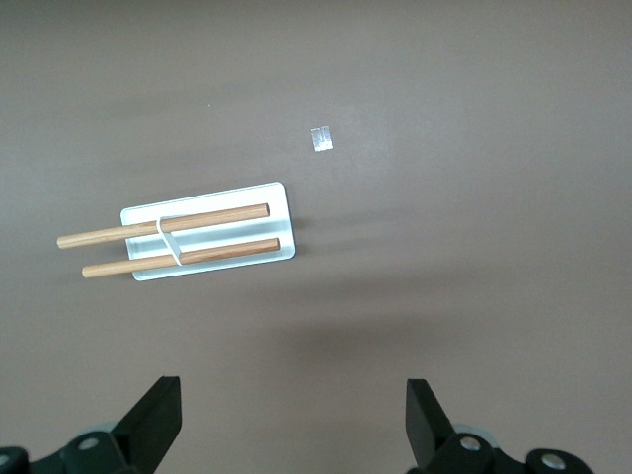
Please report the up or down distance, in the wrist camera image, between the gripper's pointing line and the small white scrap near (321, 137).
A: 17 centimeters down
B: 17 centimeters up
B
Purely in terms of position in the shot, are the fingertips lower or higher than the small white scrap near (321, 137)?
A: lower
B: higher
A
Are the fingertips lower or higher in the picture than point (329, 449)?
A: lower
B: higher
B
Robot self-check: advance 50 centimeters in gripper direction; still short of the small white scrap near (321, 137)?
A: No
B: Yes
A
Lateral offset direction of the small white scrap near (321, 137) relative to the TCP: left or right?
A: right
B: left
A
